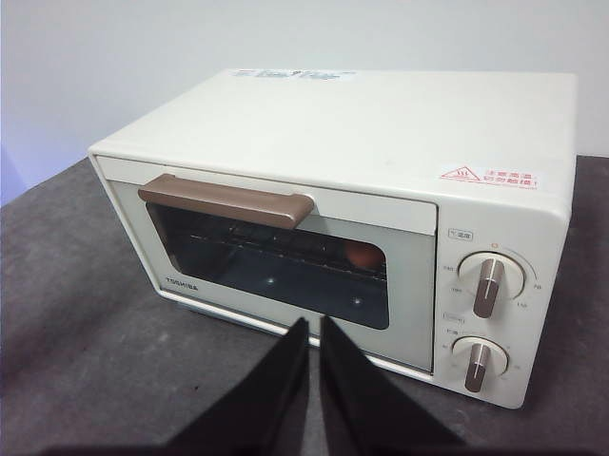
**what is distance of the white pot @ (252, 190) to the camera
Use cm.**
I don't see a white pot.

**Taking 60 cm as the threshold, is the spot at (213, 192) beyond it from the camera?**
no

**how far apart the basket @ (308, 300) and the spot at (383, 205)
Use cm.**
I'd need a view that shows the basket, and this one doesn't.

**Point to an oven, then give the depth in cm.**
(381, 142), 29.9 cm

